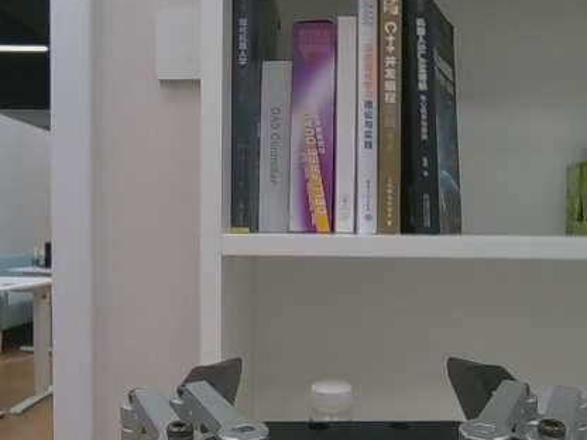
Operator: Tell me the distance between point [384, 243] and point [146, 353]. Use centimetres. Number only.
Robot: 40.7
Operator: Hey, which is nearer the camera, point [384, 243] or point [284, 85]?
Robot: point [384, 243]
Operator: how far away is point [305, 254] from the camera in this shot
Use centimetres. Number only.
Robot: 47.2
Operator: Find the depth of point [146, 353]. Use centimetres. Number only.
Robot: 73.0
